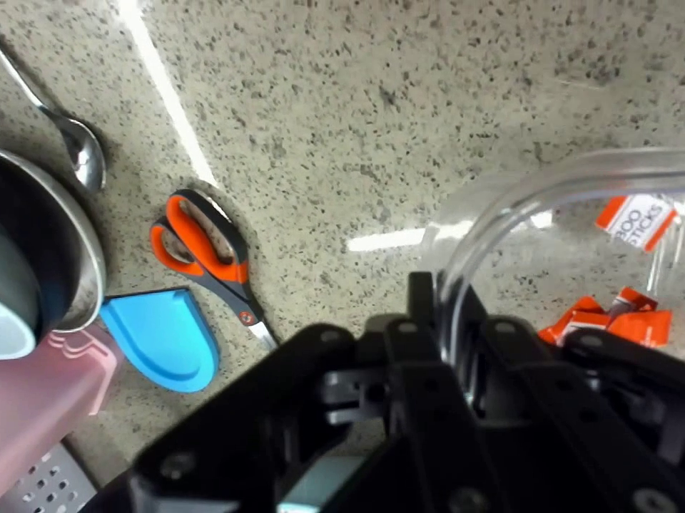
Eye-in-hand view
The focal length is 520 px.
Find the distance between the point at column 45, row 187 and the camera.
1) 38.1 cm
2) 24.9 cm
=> 1
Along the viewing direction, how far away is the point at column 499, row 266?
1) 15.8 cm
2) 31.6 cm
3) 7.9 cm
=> 2
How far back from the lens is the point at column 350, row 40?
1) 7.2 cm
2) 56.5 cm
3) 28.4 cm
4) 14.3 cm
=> 3
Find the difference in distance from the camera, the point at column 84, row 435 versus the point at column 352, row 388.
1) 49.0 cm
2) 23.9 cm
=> 1
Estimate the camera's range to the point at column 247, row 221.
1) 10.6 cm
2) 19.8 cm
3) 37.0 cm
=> 3
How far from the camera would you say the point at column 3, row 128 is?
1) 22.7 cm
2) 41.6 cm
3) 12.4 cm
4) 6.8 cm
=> 2
